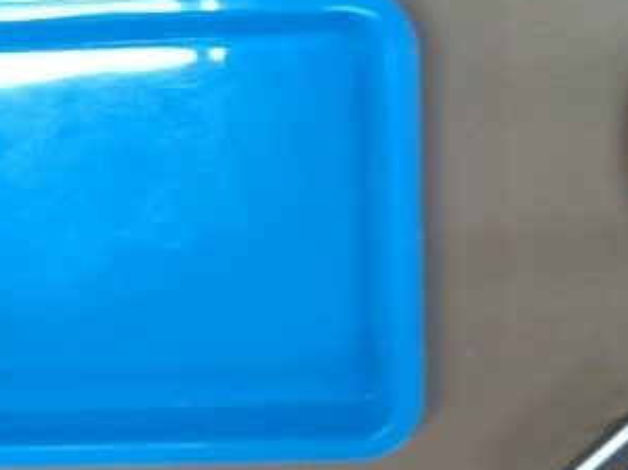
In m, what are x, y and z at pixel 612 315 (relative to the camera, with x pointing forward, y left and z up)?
(0.472, -0.177, -0.048)

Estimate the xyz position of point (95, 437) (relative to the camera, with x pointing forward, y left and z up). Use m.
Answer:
(0.485, 0.129, -0.121)

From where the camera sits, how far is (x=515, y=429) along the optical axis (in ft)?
1.611

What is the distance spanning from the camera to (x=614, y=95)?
445 millimetres

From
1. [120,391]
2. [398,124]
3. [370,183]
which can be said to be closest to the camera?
[398,124]

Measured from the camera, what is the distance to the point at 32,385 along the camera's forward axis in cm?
50.2

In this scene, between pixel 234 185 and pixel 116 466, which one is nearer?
pixel 234 185

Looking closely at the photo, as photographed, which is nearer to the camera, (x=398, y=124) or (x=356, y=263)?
(x=398, y=124)

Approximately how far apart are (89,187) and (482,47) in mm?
234

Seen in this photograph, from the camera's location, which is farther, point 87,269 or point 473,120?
point 87,269

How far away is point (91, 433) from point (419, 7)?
31.0 cm

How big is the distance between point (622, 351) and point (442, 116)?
179 mm

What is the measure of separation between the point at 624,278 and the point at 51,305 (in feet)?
1.110

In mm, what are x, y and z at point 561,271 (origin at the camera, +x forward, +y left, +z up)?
(468, -145, -22)

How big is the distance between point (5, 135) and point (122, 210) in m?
0.077

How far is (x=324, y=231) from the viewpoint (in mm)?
470

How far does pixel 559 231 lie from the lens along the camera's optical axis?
46.3 centimetres

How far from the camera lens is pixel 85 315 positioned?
490 mm

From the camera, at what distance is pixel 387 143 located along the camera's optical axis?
0.436 metres

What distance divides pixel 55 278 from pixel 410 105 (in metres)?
0.230

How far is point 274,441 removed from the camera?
0.473m

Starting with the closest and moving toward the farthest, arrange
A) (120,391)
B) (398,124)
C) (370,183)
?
(398,124)
(370,183)
(120,391)

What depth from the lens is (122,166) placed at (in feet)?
1.536
